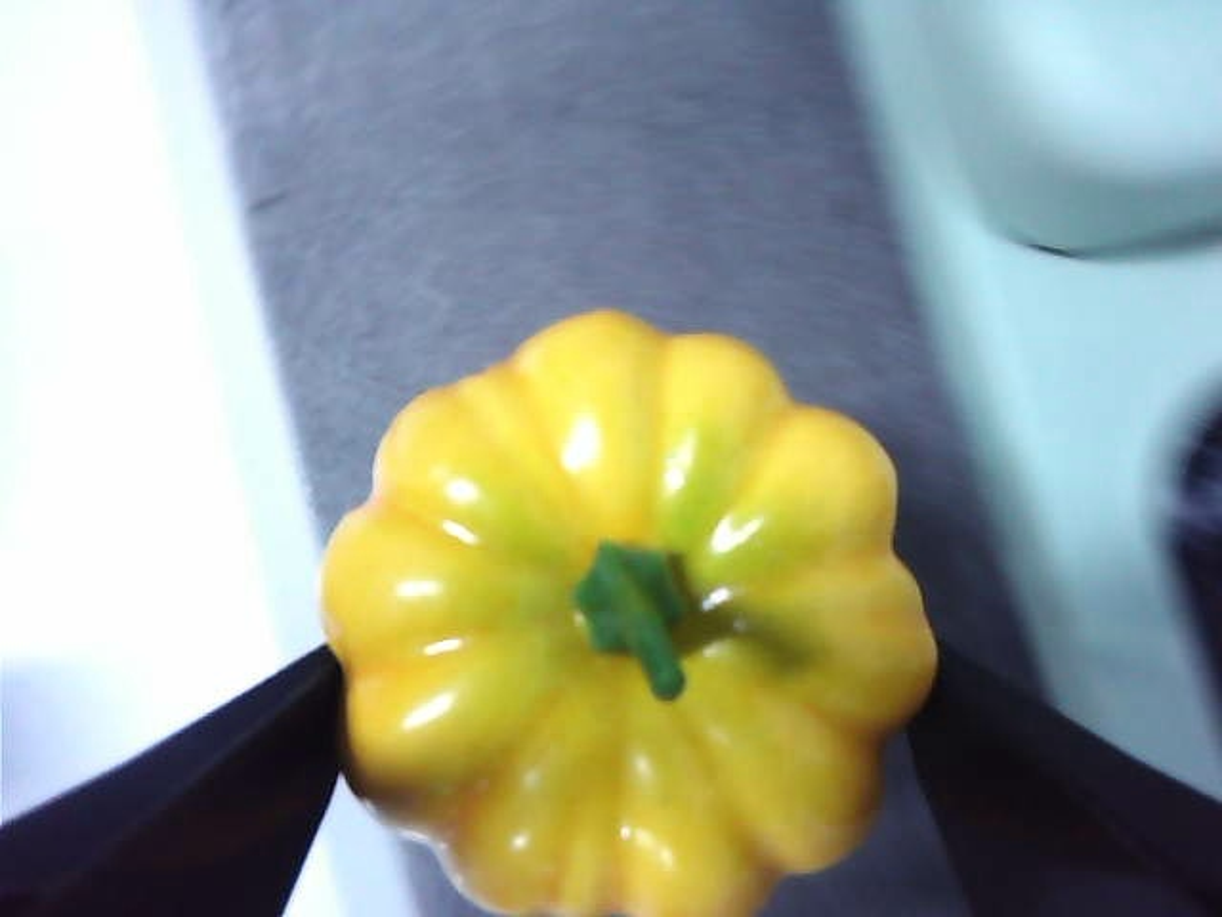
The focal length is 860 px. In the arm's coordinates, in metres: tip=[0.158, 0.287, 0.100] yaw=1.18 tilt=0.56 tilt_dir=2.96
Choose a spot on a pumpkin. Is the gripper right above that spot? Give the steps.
Pumpkin: at (631, 612)
Where the gripper would land: (633, 662)
Gap right in the image ≈ 0.005 m
Gap up in the image ≈ 0.007 m
Image right, in the arm's axes = (cos(yaw), sin(yaw)) = (cos(1.18), sin(1.18)) = (0.381, 0.925)
Image up, in the arm's axes = (-sin(yaw), cos(yaw)) = (-0.925, 0.381)
Move = gap right · image right + gap up · image up = 0.005 · (0.381, 0.925) + 0.007 · (-0.925, 0.381) = (-0.005, 0.007) m
Goal = tip + move = (0.158, 0.287) + (-0.005, 0.007) = (0.153, 0.294) m
Distance to move = √((-0.005)² + 0.007²) = 0.009 m
Lined up (within 0.02 m)? 0.009 < 0.02, so yes
